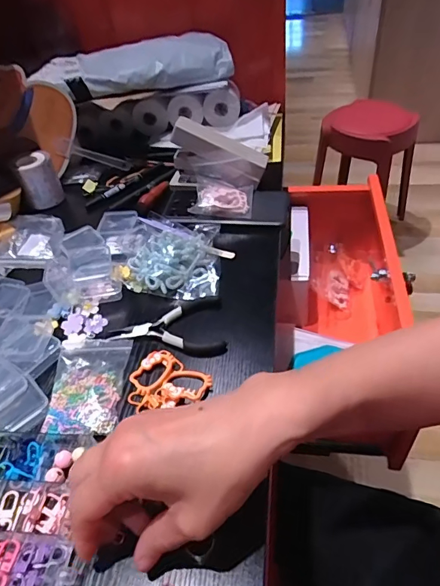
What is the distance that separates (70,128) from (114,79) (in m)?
0.09

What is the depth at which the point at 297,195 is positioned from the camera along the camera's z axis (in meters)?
0.67

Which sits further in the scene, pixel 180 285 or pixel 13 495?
pixel 180 285

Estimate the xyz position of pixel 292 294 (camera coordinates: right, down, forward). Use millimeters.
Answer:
(101, 2, 605)

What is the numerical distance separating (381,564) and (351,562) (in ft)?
0.11

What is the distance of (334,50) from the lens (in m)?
2.42

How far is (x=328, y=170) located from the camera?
5.212 feet

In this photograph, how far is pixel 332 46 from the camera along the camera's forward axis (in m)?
2.45

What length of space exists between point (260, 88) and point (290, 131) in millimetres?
1224

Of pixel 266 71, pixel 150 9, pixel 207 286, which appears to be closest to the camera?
pixel 207 286

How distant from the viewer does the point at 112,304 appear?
1.532 ft

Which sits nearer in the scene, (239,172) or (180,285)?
(180,285)

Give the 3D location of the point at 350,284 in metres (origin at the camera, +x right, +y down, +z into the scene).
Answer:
(0.204, -0.013, 0.676)

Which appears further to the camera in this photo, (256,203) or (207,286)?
(256,203)

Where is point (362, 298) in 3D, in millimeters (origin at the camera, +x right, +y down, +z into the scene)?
(216, 8, 657)

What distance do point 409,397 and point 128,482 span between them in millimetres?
193

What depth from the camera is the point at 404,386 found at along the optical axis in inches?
11.65

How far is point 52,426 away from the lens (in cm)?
35.4

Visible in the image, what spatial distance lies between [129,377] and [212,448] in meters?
0.17

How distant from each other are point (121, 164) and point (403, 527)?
0.61 meters

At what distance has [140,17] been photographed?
77.5 cm

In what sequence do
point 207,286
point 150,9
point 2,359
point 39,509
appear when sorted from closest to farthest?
point 39,509
point 2,359
point 207,286
point 150,9

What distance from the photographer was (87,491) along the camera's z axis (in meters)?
0.25
